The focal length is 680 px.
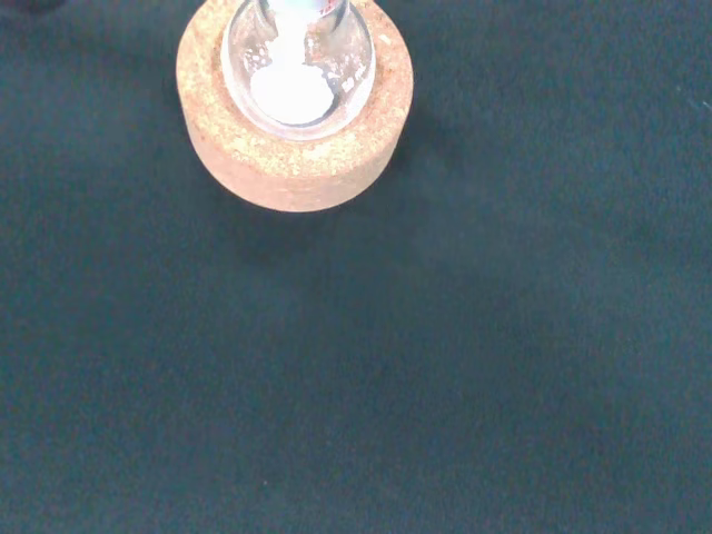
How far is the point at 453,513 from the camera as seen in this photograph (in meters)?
0.22

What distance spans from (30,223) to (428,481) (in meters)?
0.16

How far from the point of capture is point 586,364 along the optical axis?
0.797 feet

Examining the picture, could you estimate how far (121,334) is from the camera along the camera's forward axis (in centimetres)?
22.3

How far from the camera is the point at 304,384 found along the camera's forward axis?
0.23 m

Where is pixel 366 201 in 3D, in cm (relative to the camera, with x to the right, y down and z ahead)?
(0.3, -2.4, 24.9)

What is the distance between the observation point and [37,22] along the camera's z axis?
0.25 metres

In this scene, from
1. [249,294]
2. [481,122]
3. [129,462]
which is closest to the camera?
[129,462]

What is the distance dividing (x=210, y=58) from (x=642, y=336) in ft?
0.59

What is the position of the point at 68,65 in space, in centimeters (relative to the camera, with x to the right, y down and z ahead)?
(-10.5, -7.3, 24.8)

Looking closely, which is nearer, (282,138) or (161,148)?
(282,138)

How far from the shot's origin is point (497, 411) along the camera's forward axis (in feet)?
0.77

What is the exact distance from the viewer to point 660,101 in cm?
28.0

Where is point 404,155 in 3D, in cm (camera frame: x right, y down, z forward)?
(1.7, -4.3, 25.7)

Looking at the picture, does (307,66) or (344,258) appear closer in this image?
(307,66)

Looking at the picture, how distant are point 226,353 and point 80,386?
4.6 centimetres

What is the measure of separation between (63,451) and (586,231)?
7.71 inches

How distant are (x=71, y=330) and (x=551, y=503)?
0.548 ft

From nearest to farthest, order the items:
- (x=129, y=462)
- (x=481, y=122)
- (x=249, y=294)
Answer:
(x=129, y=462) < (x=249, y=294) < (x=481, y=122)

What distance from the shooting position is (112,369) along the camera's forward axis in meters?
0.22

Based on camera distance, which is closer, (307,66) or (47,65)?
(307,66)

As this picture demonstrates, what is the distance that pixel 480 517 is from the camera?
22.3cm

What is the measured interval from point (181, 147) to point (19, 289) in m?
0.07
